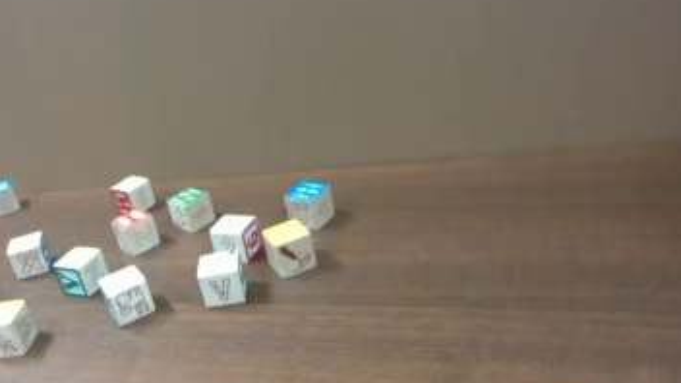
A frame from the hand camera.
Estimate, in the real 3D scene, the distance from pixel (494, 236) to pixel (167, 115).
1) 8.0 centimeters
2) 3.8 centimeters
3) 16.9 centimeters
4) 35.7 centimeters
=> 4) 35.7 centimeters
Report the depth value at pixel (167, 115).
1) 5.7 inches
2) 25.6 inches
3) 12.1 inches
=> 2) 25.6 inches
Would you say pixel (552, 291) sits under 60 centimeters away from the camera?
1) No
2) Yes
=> 2) Yes
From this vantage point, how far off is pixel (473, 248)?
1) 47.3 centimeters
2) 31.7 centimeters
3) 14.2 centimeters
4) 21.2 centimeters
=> 1) 47.3 centimeters
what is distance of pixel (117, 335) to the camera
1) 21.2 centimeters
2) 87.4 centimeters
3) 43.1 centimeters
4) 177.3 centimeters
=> 3) 43.1 centimeters
